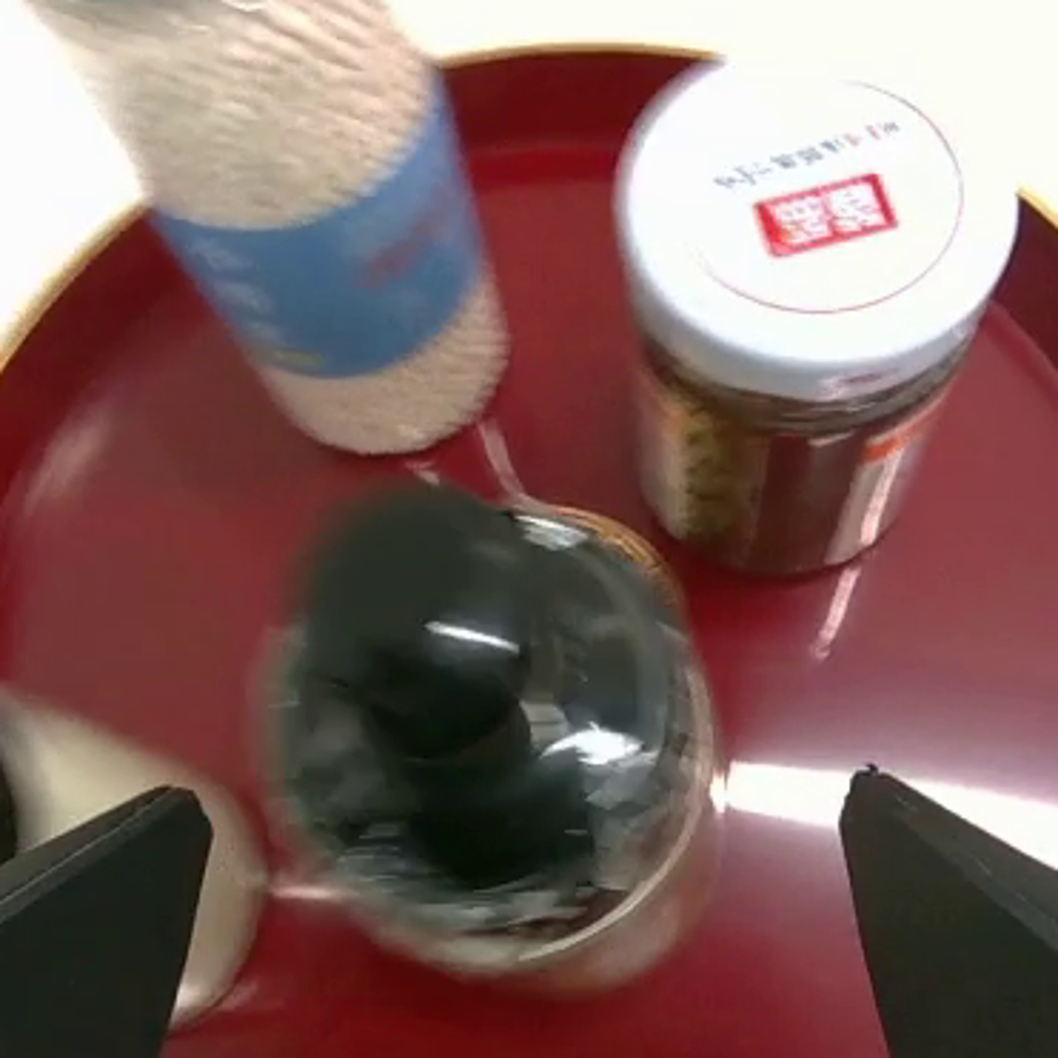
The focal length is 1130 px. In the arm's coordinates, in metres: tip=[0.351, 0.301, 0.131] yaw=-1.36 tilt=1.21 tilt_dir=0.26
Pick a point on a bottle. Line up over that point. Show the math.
Bottle: pixel (500, 759)
Spot straight below the gripper: (520, 808)
Error right in the image ≈ 0.000 m
Error up in the image ≈ 0.003 m
Image right, in the arm's axes = (cos(yaw), sin(yaw)) = (cos(-1.36), sin(-1.36)) = (0.209, -0.978)
Image up, in the arm's axes = (-sin(yaw), cos(yaw)) = (0.978, 0.209)
Move = error right × image right + error up × image up = 0.000 × (0.209, -0.978) + 0.003 × (0.978, 0.209) = (0.003, 0.001) m
Goal = tip + move = (0.351, 0.301) + (0.003, 0.001) = (0.354, 0.302) m
Distance to move = √(0.003² + 0.001²) = 0.003 m
Lined up before moving (within 0.02 m)? 0.003 < 0.02, so yes
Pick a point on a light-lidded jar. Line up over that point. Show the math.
Light-lidded jar: pixel (817, 238)
Spot straight below the gripper: (520, 808)
Error right in the image ≈ 0.046 m
Error up in the image ≈ 0.088 m
Image right, in the arm's axes = (cos(yaw), sin(yaw)) = (cos(-1.36), sin(-1.36)) = (0.209, -0.978)
Image up, in the arm's axes = (-sin(yaw), cos(yaw)) = (0.978, 0.209)
Move = error right × image right + error up × image up = 0.046 × (0.209, -0.978) + 0.088 × (0.978, 0.209) = (0.096, -0.027) m
Goal = tip + move = (0.351, 0.301) + (0.096, -0.027) = (0.447, 0.274) m
Distance to move = √(0.096² + (-0.027)²) = 0.100 m
Lined up before moving (within 0.02 m)? 0.100 ≥ 0.02, so no
